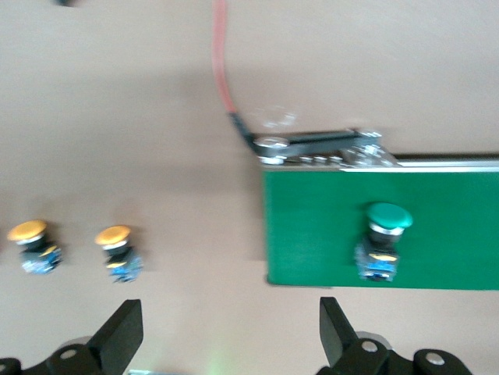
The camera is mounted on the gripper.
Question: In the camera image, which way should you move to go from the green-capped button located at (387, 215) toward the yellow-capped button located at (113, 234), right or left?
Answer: left

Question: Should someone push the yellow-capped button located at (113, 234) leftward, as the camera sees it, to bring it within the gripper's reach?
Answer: no

